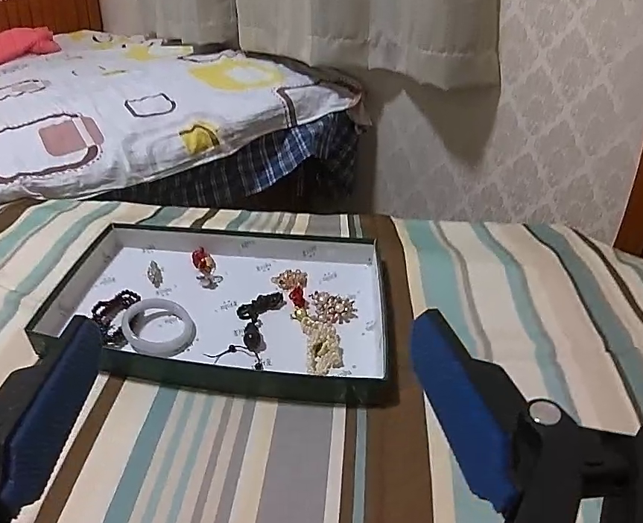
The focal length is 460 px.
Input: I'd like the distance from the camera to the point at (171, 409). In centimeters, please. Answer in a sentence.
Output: The range from the camera to the point at (171, 409) is 35.4 cm.
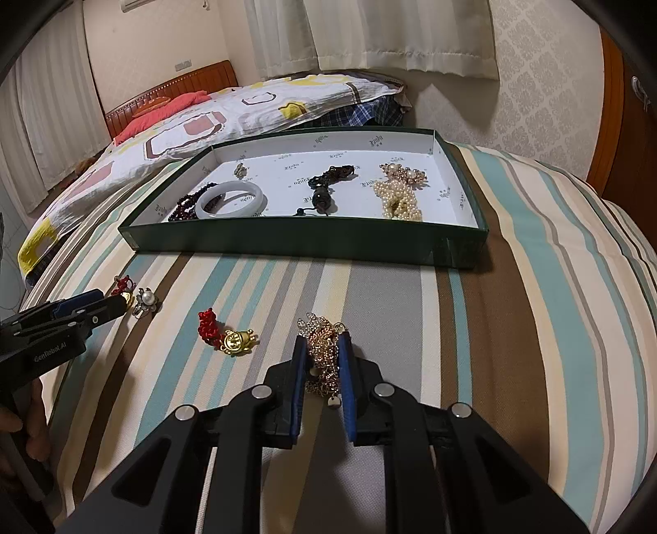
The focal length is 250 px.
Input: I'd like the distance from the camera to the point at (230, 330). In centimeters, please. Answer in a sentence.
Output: The range from the camera to the point at (230, 330) is 14.3 cm.
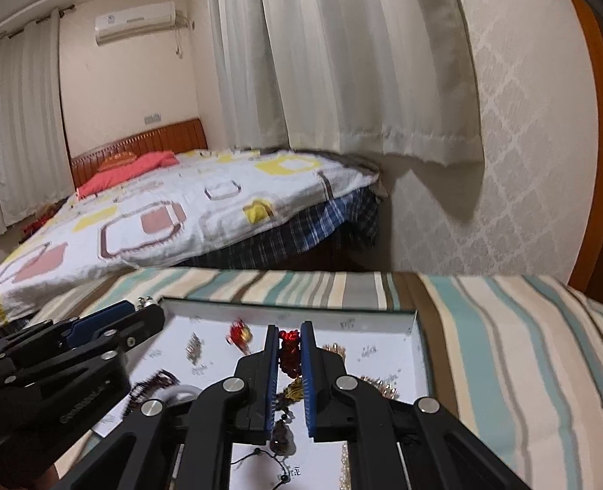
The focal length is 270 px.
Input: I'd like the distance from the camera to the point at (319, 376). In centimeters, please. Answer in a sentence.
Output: The range from the camera to the point at (319, 376) is 7.7 cm.
